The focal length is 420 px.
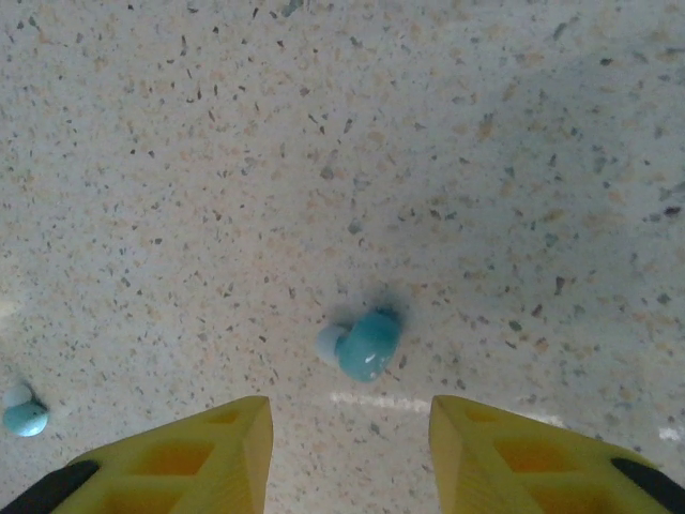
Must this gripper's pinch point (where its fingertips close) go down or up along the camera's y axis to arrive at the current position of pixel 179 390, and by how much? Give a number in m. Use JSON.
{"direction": "down", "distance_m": 0.019}

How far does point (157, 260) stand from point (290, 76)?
0.279 feet

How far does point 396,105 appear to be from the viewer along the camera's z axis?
0.106 metres

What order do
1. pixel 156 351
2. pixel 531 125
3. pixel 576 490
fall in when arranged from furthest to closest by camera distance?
1. pixel 156 351
2. pixel 531 125
3. pixel 576 490

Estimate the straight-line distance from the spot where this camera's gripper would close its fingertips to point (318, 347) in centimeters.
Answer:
4.4

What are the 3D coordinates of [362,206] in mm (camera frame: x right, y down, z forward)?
(5, -15, 117)

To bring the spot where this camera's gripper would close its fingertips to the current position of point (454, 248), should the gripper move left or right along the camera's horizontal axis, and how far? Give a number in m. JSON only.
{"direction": "right", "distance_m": 0.028}

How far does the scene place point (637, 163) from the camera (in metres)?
0.090

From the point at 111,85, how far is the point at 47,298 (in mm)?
109

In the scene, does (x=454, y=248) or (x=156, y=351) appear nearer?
(x=454, y=248)

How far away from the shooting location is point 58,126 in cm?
15.6

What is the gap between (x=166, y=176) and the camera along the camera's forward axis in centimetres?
14.2

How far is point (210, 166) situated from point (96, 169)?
53 mm

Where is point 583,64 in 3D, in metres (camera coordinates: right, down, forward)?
(0.051, -0.042, 0.088)

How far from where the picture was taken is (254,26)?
11.4 centimetres

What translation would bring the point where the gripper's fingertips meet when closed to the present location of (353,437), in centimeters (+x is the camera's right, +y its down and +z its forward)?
(0.2, 2.6, 5.0)

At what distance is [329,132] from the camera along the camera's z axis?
11.5 centimetres

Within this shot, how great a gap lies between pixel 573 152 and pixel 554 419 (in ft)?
0.232

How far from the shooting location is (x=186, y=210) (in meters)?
0.143

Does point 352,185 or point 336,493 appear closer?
point 352,185

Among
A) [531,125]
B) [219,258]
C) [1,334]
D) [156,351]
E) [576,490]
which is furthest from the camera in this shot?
[1,334]

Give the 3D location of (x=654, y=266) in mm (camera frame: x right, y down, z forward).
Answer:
(70, 1, 94)

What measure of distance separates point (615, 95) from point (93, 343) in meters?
0.210

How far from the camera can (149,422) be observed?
0.188 metres

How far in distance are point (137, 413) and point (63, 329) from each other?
0.173ft

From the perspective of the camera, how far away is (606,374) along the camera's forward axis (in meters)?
0.105

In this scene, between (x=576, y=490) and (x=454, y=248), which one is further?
(x=454, y=248)
